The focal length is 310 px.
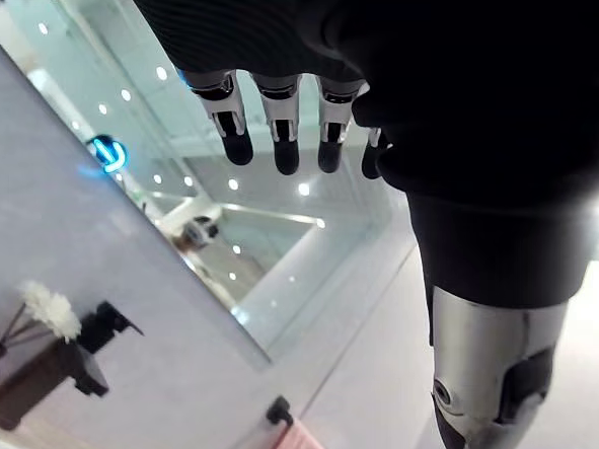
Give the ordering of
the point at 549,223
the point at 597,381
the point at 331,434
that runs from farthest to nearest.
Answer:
the point at 597,381
the point at 331,434
the point at 549,223

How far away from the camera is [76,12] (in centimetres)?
41.0

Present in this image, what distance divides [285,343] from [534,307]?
2.386 feet

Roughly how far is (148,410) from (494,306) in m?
0.616

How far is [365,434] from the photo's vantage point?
0.983 meters

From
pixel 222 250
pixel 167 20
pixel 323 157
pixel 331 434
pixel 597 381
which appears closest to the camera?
pixel 167 20

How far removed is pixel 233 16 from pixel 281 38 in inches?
0.44

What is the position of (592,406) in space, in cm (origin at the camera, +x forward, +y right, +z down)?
(101.6, 103.7, 64.6)

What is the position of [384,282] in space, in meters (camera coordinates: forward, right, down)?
(1.001, 0.284, 0.193)

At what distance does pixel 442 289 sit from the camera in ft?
0.217

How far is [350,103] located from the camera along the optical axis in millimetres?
134

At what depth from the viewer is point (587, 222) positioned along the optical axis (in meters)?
0.051

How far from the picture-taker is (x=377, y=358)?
1.003 metres

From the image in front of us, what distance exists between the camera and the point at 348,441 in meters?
0.919

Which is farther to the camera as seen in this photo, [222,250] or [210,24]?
[222,250]

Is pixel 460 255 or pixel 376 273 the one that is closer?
pixel 460 255

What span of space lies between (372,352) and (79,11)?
3.411ft

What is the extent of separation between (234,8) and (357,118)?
0.034 meters

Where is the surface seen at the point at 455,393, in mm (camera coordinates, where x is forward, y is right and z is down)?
(77, 40, 44)

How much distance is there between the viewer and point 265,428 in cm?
69.9

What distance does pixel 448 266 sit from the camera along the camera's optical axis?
6.3cm

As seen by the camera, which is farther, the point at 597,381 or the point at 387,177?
the point at 597,381
